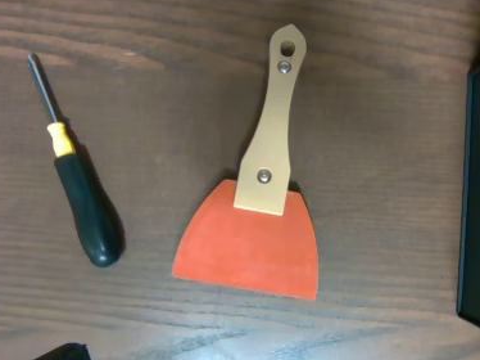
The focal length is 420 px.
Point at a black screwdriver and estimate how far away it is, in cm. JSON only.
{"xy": [94, 214], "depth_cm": 26.6}
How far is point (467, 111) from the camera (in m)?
0.304
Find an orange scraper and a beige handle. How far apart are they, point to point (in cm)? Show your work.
Orange scraper: at (248, 248), depth ~ 27.9 cm
Beige handle: at (265, 163), depth ~ 27.8 cm
Difference in the image plane ~ 5.7 cm
Depth difference = 27.9 - 27.8 = 0.1 cm
Total distance = sqrt(difference in the image plane**2 + depth difference**2) = sqrt(5.7**2 + 0.1**2) = 5.7 cm
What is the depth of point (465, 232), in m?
0.302
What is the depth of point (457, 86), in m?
0.306
